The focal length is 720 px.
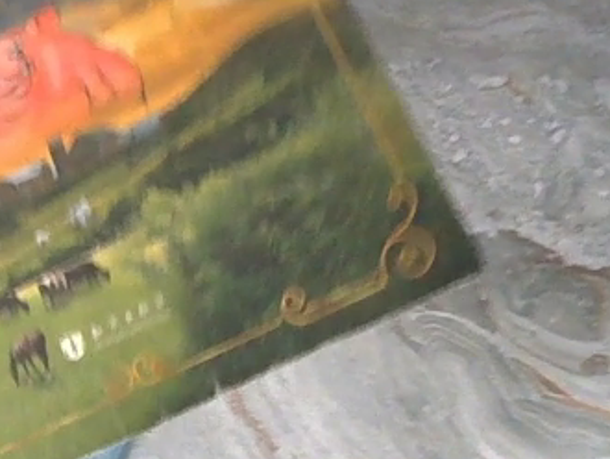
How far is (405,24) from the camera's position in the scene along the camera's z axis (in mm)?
291

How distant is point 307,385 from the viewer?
319 mm

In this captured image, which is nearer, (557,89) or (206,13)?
(206,13)

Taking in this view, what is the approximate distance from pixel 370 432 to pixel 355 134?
0.599ft

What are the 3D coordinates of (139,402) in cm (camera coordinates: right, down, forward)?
(-3.3, 3.4, 14.6)

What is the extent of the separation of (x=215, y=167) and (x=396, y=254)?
4.0 centimetres

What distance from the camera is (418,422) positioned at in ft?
0.918

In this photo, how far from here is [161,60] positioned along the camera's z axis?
0.149m

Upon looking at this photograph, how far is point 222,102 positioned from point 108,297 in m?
0.046

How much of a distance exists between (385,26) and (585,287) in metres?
0.131

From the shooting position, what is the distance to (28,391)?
14.9 centimetres

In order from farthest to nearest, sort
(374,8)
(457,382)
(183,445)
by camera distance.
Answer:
1. (183,445)
2. (374,8)
3. (457,382)

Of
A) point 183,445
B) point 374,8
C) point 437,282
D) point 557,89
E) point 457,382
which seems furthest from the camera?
point 183,445

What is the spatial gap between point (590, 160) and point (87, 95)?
0.164 metres

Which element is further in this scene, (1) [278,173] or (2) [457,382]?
(2) [457,382]

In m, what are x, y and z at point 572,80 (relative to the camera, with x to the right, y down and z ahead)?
(0.089, -0.050, 0.243)

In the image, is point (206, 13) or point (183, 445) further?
point (183, 445)

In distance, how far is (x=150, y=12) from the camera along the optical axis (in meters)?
0.149

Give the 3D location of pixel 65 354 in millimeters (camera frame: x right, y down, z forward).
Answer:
(-49, 25, 149)

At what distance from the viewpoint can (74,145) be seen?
0.494ft

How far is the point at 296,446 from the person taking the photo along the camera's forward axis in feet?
1.056

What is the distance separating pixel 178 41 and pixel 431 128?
153 mm

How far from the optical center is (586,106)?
23.9cm
